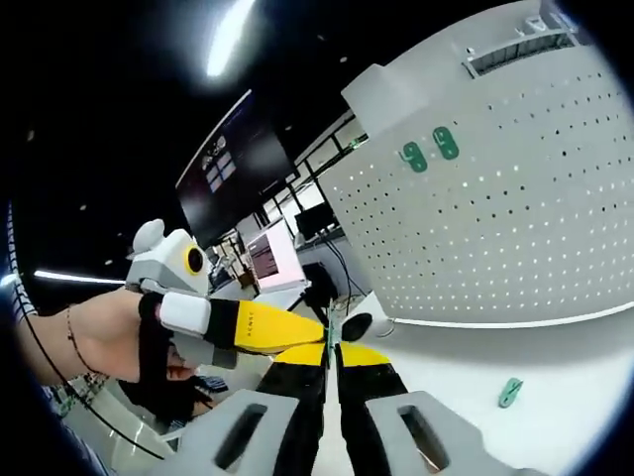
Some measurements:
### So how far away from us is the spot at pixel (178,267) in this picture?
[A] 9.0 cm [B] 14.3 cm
[B]

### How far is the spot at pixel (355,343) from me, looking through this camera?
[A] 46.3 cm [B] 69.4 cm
[A]

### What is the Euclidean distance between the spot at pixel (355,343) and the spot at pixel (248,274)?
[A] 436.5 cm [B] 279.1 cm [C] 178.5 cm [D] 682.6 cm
[A]

